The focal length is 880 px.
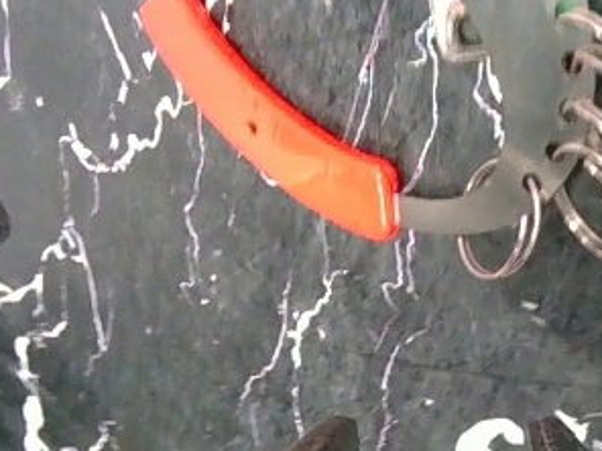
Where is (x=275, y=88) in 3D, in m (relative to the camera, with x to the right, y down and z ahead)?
(-0.005, -0.030, 0.207)

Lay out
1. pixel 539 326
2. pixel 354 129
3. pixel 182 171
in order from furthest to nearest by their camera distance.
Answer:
pixel 182 171 → pixel 354 129 → pixel 539 326

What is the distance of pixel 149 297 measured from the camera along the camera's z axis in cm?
26.1

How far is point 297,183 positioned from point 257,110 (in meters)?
0.019

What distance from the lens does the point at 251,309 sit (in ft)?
0.763

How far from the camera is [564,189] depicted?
0.162m

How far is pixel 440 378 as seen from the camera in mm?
195

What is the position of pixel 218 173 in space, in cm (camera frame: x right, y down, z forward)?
(-1.9, -1.2, 22.8)

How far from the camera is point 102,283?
0.906ft

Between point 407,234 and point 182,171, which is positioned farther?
point 182,171

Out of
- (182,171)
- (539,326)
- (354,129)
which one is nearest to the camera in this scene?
(539,326)

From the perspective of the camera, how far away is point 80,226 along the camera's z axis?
275mm

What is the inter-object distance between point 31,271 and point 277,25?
0.459 feet

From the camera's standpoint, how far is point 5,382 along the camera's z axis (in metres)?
0.335

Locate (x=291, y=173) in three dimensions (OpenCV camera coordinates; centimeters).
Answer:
(-0.1, -1.1, 20.1)

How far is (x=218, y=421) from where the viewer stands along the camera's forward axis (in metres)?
0.256

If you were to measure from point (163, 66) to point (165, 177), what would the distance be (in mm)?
29

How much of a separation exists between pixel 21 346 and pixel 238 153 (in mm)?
140

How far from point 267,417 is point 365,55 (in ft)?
0.341

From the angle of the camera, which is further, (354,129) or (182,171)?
(182,171)

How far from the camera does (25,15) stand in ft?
0.865
